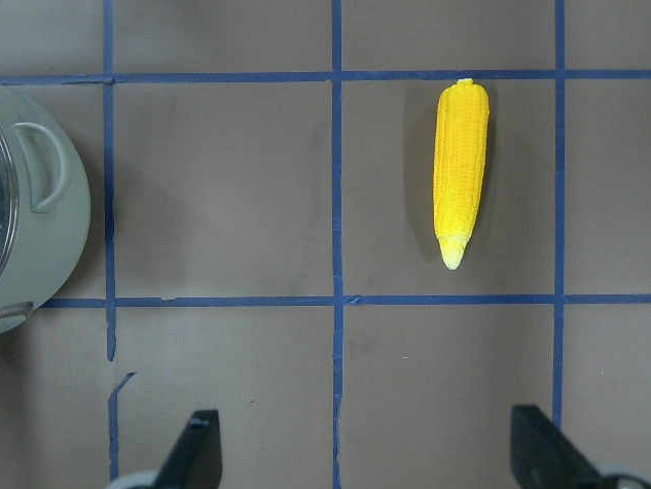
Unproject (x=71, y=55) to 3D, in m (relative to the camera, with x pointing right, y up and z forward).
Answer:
(-0.269, 0.200, 0.505)

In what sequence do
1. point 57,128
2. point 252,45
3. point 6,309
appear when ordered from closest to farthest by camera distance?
point 6,309 → point 57,128 → point 252,45

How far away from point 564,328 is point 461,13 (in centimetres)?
35.3

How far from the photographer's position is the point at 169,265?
0.513 metres

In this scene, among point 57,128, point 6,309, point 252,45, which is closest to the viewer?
point 6,309

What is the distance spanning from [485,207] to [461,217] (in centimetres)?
6.0

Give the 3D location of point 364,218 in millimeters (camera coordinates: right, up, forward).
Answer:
(42, 27, 511)

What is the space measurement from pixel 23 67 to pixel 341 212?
372mm

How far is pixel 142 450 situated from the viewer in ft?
1.711

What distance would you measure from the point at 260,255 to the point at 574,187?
13.50 inches

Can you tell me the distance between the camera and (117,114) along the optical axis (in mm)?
507

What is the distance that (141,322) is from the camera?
516 mm

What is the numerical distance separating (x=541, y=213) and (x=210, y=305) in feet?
1.209

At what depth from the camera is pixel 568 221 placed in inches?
20.09

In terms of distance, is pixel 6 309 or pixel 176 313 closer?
pixel 6 309

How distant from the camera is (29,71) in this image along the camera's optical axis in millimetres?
505

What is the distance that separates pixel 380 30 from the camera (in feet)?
1.650

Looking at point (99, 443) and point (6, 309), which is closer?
point (6, 309)

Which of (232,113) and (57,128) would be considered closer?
(57,128)

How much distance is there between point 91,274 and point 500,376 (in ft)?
1.495

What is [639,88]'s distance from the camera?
0.504 m

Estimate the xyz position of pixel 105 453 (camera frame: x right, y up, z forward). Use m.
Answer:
(-0.241, -0.229, 0.522)

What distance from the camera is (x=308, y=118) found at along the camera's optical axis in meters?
0.507
